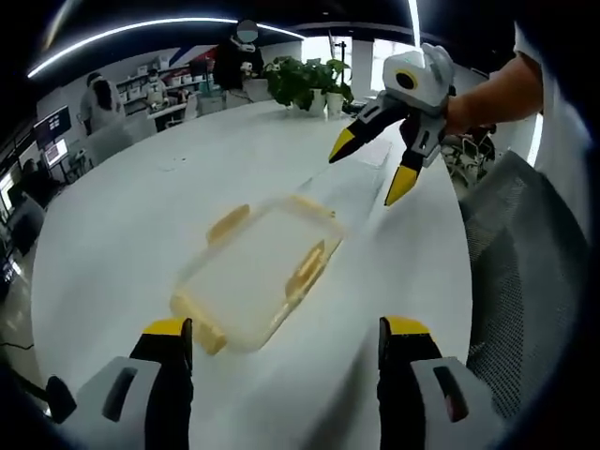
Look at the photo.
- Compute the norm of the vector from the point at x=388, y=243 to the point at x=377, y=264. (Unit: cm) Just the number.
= 4.0
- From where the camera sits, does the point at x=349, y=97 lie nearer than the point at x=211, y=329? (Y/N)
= N
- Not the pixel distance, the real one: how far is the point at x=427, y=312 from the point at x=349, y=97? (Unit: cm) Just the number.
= 83.7
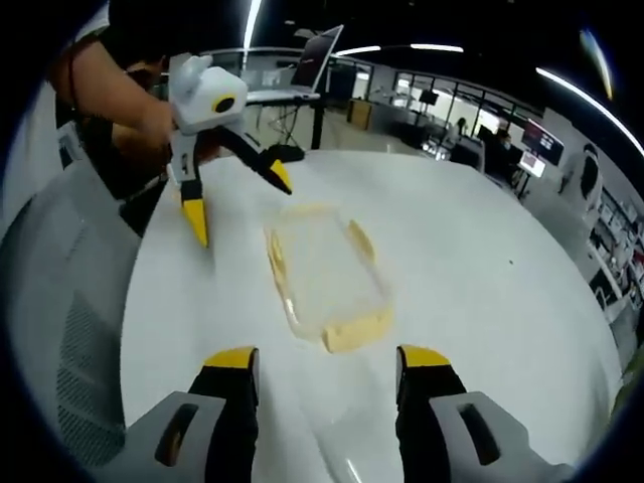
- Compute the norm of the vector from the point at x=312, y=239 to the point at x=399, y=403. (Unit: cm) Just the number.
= 21.9
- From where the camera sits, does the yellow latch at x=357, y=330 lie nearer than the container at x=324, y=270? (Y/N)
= Y
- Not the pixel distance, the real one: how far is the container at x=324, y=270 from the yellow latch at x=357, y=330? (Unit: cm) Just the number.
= 8.0
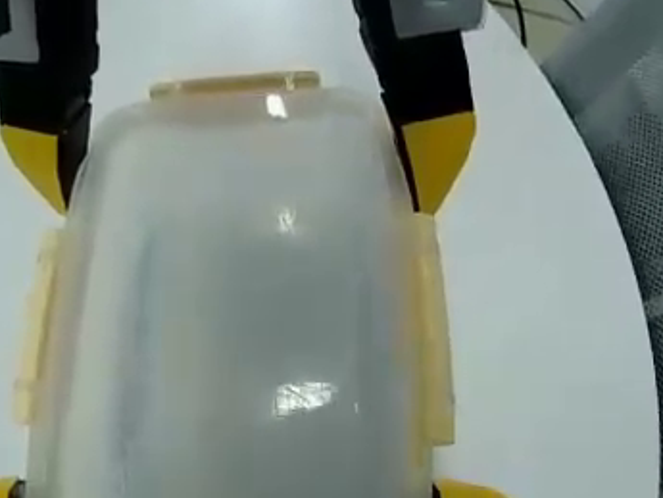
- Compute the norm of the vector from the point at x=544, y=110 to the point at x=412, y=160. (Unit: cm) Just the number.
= 20.7
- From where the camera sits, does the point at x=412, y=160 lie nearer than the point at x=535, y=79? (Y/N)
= Y
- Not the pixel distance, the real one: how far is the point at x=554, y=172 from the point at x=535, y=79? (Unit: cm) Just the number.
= 9.1
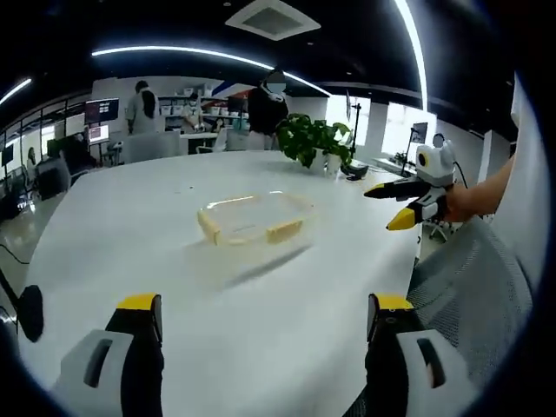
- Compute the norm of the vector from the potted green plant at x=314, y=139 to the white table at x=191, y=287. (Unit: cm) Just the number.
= 75.6
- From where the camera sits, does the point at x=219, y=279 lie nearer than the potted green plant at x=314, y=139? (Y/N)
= Y
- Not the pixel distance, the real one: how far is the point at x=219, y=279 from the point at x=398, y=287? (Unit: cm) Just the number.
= 29.0
